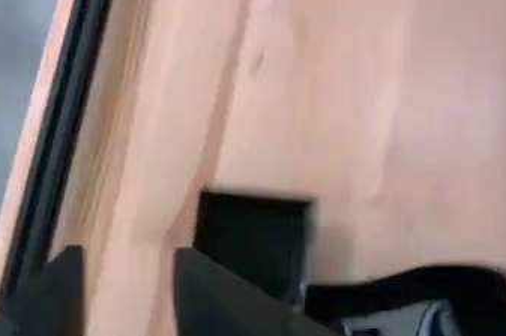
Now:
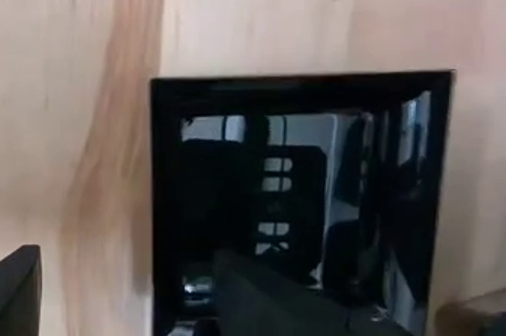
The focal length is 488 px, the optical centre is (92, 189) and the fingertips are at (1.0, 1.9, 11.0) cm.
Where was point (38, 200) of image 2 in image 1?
[152, 235]
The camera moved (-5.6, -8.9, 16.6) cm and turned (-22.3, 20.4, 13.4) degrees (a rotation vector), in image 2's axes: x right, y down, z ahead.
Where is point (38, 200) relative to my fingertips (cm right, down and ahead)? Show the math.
Match in image 1: (152, 235)
Lens distortion: small
With the camera's turn undone = (152, 235) rotated by (22.3, -20.4, -13.4) degrees = (-40, 44)
Shift in y = 44 - 200 = -156 px
Pixels from centre = 44 - 189 = -145 px
Depth = (focal length * move down - pixels from centre * move ahead) / shift = (488 * (-8.9) - (-145) * 16.6) / (-156) = (-4343.2 - (-2407)) / (-156) = -1936.2 / (-156) = 12.4 cm
Right of the camera = (x - centre x) * depth / focal length = (38 - 92) * 12.4 / 488 = -1.4 cm
Down from the camera = (y - centre y) * depth / focal length = (200 - 189) * 12.4 / 488 = 0.3 cm
Offset = (right, down, depth) - fingertips = (-1.4, 0.3, 12.4) - (1.0, 1.9, 11.0) = (-2.4, -1.6, 1.4) cm
Between the fingers? no
